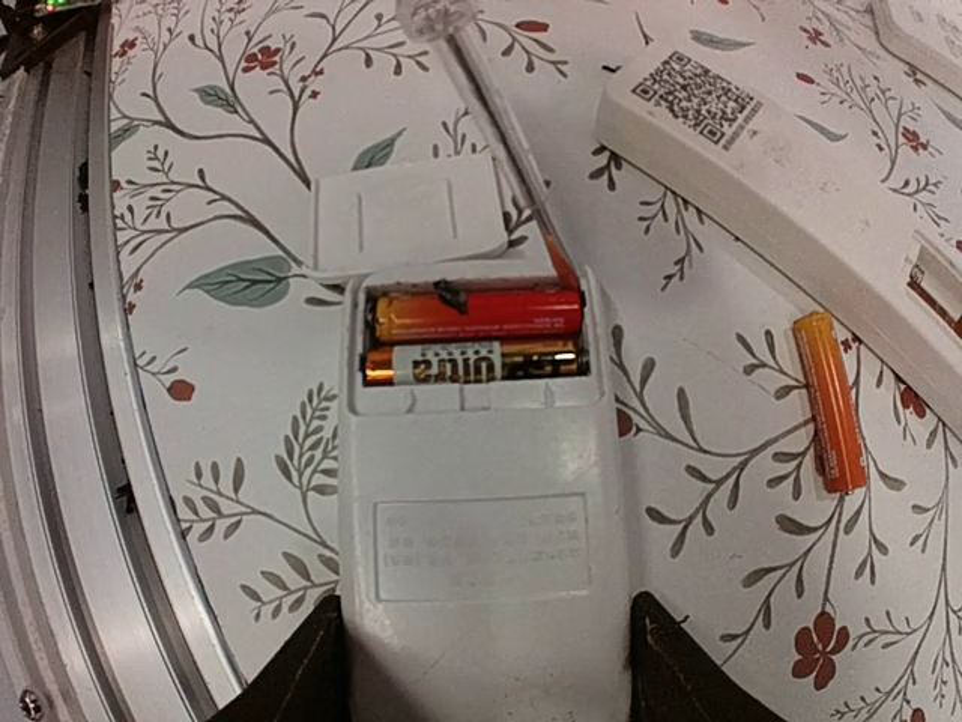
If a person has spotted the orange battery at (833, 409), is looking leftward in the picture the right advice for finding the red-orange battery at (496, 315)?
Answer: Yes.
Is a left pan the correct fix for the orange battery at (833, 409) being off-centre?
Answer: No.
